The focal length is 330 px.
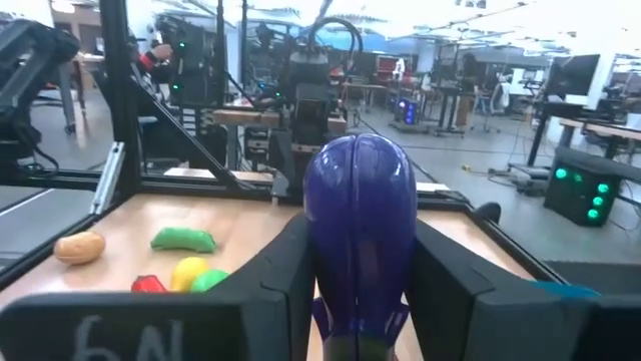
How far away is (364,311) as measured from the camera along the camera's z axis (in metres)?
0.08

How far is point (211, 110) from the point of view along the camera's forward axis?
2.06 meters

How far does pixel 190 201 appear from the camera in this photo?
2.191 feet

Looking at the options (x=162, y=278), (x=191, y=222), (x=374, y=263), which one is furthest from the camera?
(x=191, y=222)

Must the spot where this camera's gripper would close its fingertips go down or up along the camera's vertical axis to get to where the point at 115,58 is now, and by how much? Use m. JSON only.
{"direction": "up", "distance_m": 0.243}

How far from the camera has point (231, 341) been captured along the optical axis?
1.45 inches

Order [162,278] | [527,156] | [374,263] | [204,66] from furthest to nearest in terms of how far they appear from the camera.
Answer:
[527,156] → [204,66] → [162,278] → [374,263]

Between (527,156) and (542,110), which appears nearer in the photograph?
(542,110)

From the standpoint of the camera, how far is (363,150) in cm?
8.4

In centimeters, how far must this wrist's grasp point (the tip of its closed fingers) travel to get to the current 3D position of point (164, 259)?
44.4

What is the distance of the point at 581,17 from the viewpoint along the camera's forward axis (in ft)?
11.80

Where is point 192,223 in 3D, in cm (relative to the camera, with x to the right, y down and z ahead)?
(-22.8, 7.9, 58.0)

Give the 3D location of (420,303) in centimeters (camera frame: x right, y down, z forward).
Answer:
(2.5, 3.1, 8.1)

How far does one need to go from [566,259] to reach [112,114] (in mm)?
2663

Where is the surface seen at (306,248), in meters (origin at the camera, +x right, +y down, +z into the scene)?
(-0.003, 0.018, 0.083)

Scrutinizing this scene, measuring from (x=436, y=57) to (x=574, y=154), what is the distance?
2.58 meters

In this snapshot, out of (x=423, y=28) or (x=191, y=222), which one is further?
(x=423, y=28)

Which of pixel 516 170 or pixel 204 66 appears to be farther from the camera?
pixel 516 170

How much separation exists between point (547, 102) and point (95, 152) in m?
4.65

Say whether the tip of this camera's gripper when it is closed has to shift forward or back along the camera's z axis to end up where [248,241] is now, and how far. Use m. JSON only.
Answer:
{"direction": "forward", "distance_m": 0.429}

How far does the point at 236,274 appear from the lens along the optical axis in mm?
66

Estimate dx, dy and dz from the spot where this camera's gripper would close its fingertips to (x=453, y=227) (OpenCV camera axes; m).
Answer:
(0.254, 0.077, 0.533)

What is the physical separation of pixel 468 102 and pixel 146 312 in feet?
18.13

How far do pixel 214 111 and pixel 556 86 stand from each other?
362.5 centimetres

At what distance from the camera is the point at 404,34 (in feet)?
15.79

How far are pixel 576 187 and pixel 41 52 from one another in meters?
3.52

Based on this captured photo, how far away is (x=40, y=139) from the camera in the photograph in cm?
70.2
